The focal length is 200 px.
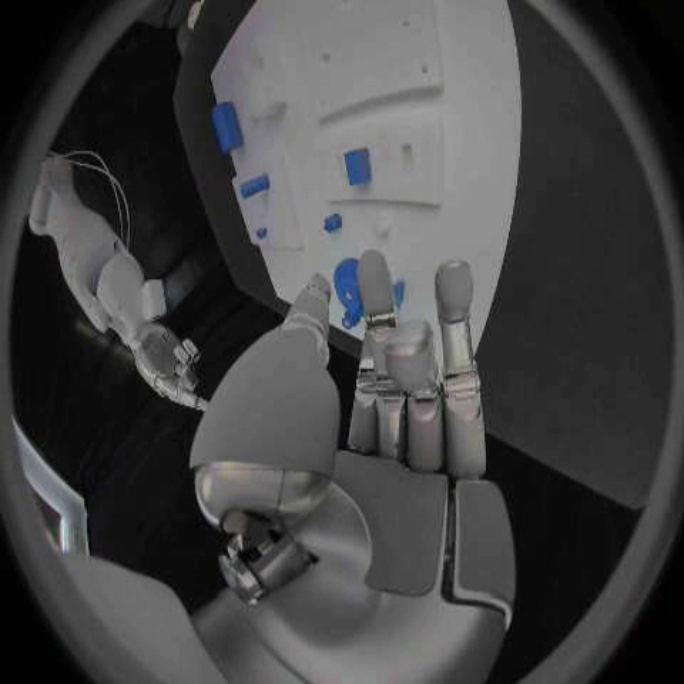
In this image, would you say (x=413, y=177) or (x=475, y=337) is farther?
(x=475, y=337)

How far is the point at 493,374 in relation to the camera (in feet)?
0.550

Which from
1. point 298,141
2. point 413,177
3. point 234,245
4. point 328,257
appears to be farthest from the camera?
point 234,245

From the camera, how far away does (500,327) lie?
0.141 metres

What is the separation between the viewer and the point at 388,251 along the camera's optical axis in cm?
17.8

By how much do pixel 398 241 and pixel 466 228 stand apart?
63 millimetres

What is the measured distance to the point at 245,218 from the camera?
0.946 feet

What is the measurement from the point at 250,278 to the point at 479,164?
54.1 cm

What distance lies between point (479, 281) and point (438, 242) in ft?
0.141

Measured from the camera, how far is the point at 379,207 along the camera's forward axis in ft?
0.512

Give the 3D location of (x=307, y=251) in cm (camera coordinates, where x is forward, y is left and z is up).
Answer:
(25.8, 5.5, 10.2)

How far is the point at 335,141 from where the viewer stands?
0.445ft

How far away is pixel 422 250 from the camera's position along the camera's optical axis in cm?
15.4

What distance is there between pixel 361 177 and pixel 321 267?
0.464 feet

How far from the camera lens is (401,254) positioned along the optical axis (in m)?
0.170

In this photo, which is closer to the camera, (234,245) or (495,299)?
(495,299)

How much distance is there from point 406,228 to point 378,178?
42mm

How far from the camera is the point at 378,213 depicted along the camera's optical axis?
0.161 meters

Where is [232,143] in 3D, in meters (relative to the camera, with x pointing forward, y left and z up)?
(0.190, 0.160, 0.225)

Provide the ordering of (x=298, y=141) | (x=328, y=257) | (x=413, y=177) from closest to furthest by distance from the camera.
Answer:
(x=413, y=177), (x=298, y=141), (x=328, y=257)

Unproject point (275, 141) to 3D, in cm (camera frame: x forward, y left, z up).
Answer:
(17.6, 8.4, 19.2)

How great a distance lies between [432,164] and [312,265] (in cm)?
19.9

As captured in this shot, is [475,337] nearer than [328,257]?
Yes
